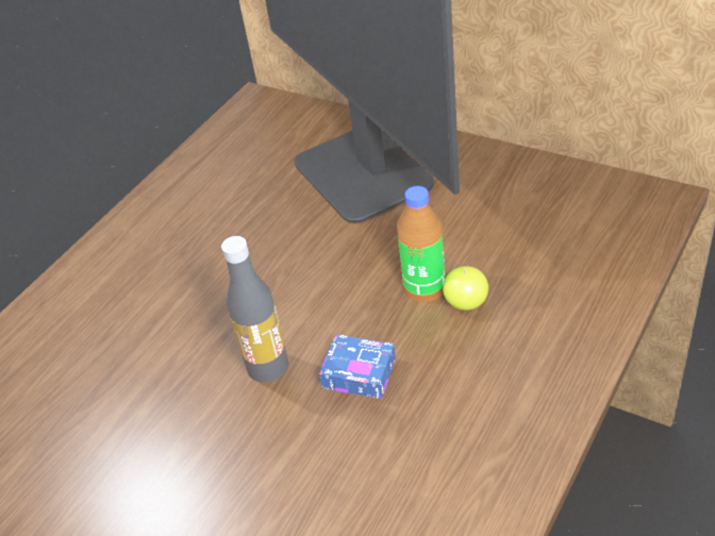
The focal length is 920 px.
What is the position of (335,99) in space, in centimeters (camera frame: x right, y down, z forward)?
(-4.2, -32.7, 177.6)

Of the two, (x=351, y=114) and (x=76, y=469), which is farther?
(x=351, y=114)

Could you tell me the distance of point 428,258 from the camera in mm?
1272

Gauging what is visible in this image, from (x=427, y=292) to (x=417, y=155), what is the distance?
0.20 metres

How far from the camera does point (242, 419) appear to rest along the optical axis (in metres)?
1.21

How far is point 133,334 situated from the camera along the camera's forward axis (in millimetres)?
1348

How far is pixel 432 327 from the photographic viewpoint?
50.95 inches

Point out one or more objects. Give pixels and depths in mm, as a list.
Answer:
- box (358, 366): 1216 mm
- bottle (420, 248): 1256 mm
- monitor (383, 88): 1321 mm

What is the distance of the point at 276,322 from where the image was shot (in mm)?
1203

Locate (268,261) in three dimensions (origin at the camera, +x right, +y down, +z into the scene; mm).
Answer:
(-139, -11, 1430)

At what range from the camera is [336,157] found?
1.58 m

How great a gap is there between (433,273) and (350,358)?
17.6cm

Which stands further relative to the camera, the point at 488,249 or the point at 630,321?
the point at 488,249

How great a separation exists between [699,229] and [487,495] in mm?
695

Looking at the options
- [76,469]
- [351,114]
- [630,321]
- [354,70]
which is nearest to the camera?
[76,469]

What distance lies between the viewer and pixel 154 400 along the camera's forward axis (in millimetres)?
1253

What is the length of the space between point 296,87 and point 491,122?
416mm

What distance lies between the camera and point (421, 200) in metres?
1.22
